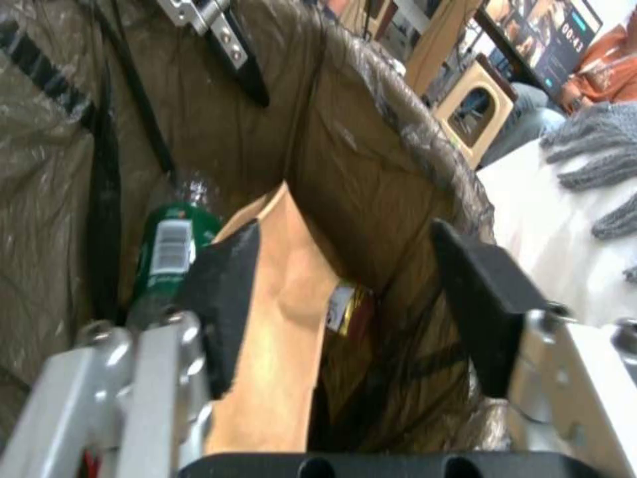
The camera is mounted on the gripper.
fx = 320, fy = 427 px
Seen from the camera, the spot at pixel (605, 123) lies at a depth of 416 millimeters.
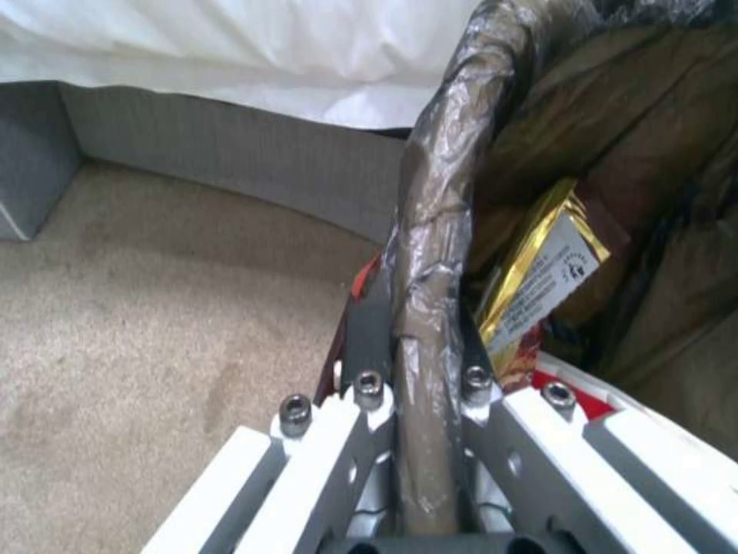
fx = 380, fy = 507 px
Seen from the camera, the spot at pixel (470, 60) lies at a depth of 119 millimeters.
